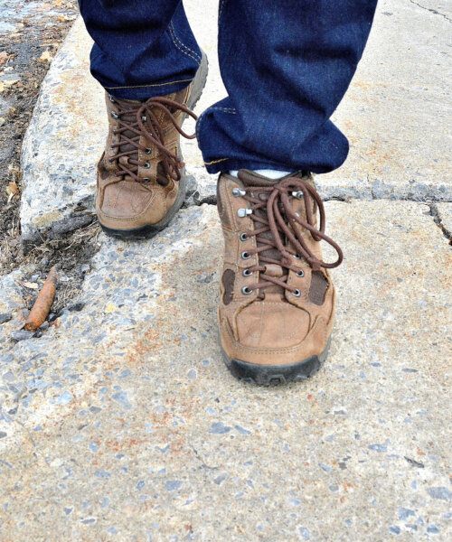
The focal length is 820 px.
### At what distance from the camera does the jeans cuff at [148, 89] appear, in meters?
1.004 meters

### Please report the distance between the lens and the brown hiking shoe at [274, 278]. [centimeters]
86.1 centimeters

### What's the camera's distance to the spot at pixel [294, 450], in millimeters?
785 millimeters

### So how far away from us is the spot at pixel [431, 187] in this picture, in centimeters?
113.5 centimeters

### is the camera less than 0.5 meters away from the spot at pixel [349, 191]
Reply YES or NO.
NO

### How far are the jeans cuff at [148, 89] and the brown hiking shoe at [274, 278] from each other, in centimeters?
30.8 centimeters

